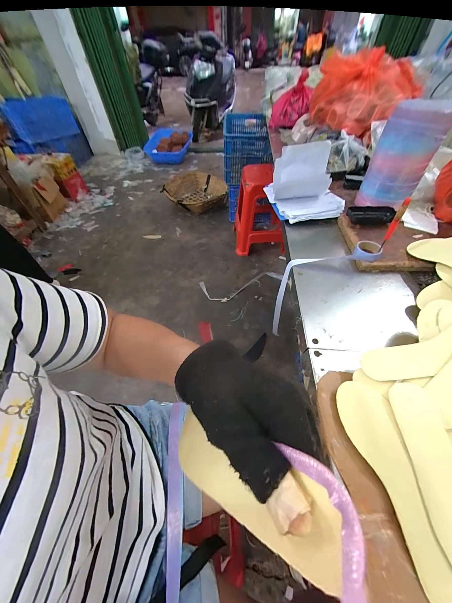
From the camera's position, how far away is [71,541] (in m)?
0.168

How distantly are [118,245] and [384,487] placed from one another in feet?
6.323

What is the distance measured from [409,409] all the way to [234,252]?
1.433 m

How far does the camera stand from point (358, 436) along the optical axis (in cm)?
25.7

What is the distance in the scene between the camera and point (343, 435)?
265 mm

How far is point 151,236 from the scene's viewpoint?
1758 mm

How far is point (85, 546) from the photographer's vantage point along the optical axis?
0.185 m

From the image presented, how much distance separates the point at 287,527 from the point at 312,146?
26.83 inches

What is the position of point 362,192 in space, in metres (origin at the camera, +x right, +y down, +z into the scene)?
(0.355, -0.283, 0.548)

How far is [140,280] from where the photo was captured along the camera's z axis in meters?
1.504

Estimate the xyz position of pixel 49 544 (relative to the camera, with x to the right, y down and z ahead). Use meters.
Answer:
(-0.115, 0.159, 0.138)

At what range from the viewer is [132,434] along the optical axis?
323 mm

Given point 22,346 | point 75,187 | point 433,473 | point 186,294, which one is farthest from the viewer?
point 75,187

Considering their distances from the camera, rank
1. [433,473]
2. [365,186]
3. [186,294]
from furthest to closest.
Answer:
1. [186,294]
2. [365,186]
3. [433,473]

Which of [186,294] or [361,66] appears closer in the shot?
[361,66]

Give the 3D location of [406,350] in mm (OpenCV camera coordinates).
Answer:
(246, 67, 287)

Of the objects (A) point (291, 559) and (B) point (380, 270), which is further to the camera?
(B) point (380, 270)

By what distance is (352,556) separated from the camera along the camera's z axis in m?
0.081

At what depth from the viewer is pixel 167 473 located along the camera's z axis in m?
0.317

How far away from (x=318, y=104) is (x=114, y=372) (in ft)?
3.377

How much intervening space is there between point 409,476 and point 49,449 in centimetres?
33.6

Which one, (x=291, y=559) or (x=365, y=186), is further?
(x=365, y=186)

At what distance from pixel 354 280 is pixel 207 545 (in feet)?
1.761
